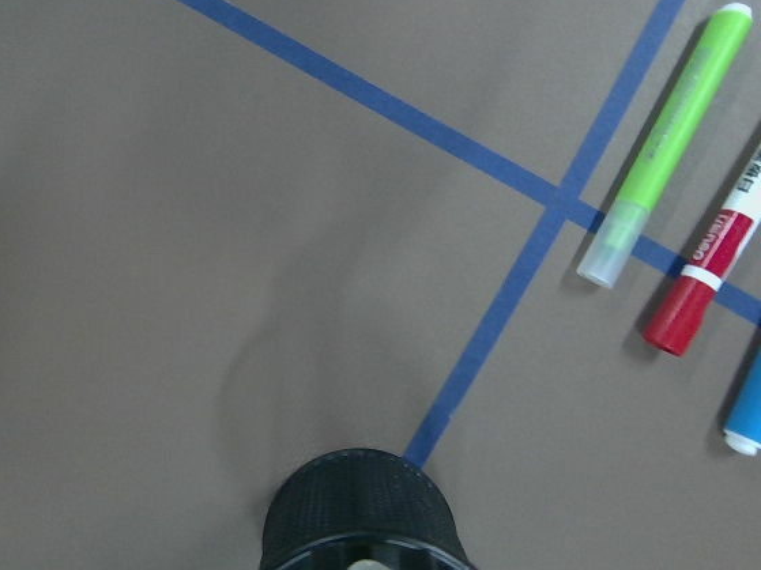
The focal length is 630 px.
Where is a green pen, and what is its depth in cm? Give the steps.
Position in the image: (726, 31)
Edges: (592, 282), (740, 4)
Size in the image = sqrt((740 - 592)^2 + (282 - 4)^2) = 315 px
Real size: about 13.4 cm
Depth = focal length * real size / size in the image = 630 * 13.4 / 315 = 26.8 cm
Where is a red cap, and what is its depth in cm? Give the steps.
Position in the image: (671, 331)
Edges: (659, 349), (702, 281)
Size in the image = sqrt((702 - 659)^2 + (349 - 281)^2) = 80 px
Real size: about 3.3 cm
Depth = focal length * real size / size in the image = 630 * 3.3 / 80 = 26.0 cm
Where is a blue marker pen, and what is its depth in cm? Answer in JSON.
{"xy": [743, 421], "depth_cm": 25.9}
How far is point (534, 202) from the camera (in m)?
0.274
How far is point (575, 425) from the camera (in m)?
0.269
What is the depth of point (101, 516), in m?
0.272
